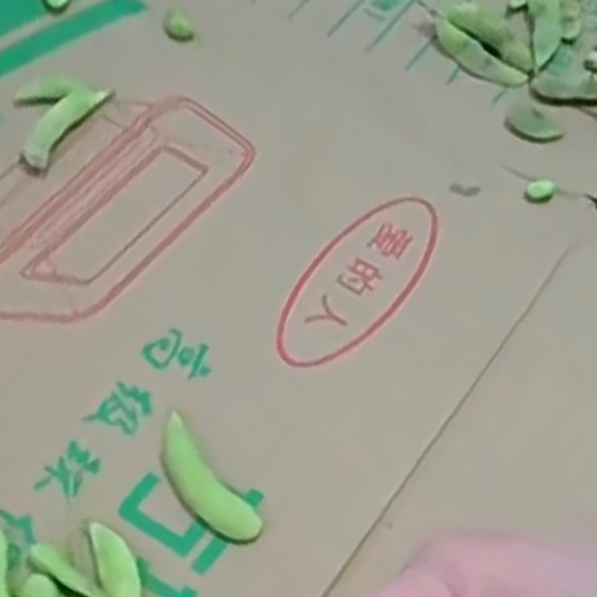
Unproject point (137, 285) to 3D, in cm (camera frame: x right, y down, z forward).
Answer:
(-6.4, -0.4, 40.6)

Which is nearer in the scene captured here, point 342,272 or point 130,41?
point 342,272

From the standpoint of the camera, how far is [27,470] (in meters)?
0.358

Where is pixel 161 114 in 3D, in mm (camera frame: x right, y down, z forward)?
(-60, -82, 462)

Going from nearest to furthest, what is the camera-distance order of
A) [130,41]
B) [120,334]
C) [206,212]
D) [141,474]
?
[141,474] < [120,334] < [206,212] < [130,41]

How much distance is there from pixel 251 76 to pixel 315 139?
0.162 feet

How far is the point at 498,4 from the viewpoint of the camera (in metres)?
0.474

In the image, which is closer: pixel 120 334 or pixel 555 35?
pixel 120 334

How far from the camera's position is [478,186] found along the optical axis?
419mm

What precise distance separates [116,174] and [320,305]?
0.119 m

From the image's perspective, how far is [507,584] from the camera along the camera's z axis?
226 mm

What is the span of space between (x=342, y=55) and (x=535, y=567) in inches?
11.95

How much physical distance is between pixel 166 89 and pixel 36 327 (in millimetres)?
138

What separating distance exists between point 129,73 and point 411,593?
32.0 cm

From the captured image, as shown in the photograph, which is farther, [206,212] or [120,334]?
[206,212]

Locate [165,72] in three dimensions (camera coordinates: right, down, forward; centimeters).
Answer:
(-6.0, -10.4, 47.8)

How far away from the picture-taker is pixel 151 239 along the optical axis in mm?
421

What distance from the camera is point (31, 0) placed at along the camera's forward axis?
51.2cm

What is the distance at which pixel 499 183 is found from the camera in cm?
41.8

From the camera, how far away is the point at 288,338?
0.379 m

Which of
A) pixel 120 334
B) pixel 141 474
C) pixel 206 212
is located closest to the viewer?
pixel 141 474

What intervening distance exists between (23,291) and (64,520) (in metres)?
0.105

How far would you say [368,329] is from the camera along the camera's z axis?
381 millimetres
